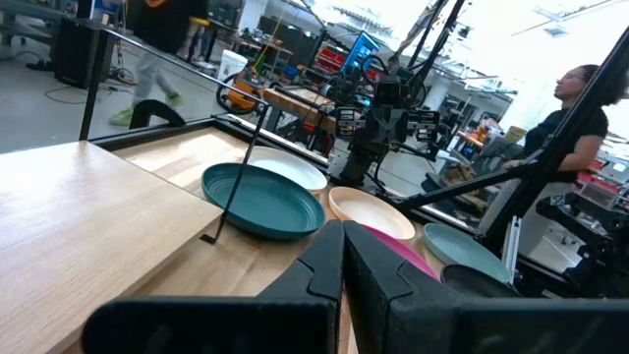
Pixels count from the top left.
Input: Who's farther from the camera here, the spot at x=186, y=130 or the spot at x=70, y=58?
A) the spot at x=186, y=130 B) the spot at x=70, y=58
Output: B)
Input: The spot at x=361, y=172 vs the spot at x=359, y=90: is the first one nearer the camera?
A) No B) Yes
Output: B)
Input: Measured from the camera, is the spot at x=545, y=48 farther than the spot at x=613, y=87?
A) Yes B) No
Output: A)
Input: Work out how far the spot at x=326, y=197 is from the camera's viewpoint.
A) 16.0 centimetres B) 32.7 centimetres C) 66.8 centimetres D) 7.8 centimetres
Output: C)
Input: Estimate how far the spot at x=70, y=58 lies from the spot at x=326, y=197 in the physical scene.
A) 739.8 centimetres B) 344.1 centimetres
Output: B)
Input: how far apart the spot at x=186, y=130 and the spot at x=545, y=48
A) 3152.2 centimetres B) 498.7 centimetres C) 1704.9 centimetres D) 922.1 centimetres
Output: B)
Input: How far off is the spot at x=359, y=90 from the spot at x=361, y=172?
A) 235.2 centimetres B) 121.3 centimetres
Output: B)
